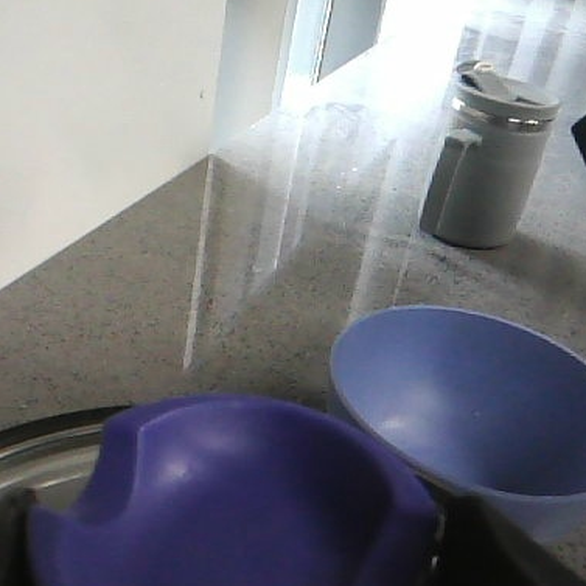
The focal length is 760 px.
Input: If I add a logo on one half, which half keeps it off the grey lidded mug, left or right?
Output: Left
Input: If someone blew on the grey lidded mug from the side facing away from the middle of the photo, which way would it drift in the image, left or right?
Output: Left
